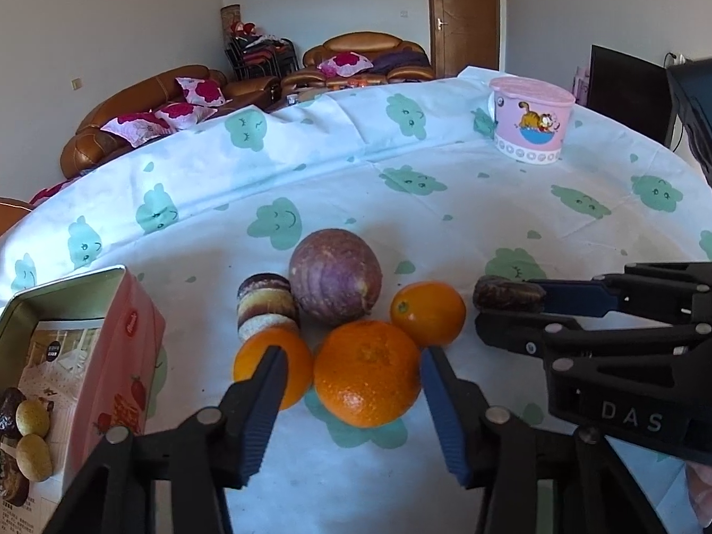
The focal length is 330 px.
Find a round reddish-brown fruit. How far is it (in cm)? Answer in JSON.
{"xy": [335, 273], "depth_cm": 14.7}
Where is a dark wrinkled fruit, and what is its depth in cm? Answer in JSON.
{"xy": [494, 292], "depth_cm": 15.0}
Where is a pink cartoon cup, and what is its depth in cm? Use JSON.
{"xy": [529, 110], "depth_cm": 27.0}
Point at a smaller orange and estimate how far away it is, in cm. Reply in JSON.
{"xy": [429, 311], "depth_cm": 14.0}
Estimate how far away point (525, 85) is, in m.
0.288
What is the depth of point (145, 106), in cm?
192.1
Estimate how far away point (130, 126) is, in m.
1.571
